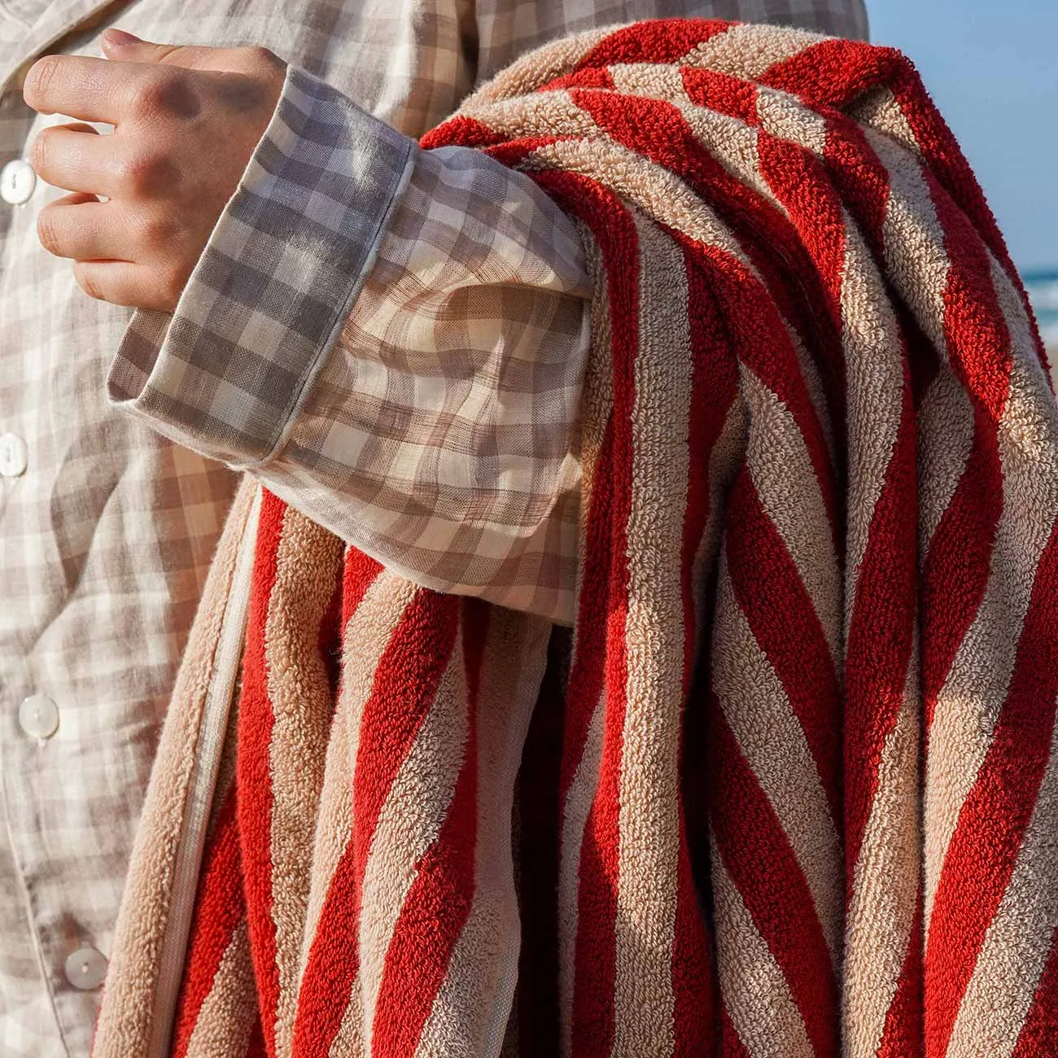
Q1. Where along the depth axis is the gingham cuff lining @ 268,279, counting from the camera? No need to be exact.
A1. 604 millimeters.

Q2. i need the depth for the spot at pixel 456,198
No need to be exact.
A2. 638 millimeters.

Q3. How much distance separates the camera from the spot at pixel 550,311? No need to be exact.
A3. 690 millimeters.

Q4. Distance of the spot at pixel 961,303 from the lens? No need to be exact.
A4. 687 millimeters.

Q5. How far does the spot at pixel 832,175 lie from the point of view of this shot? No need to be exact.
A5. 714 millimeters.

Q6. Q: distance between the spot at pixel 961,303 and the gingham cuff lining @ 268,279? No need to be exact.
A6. 281 millimeters.

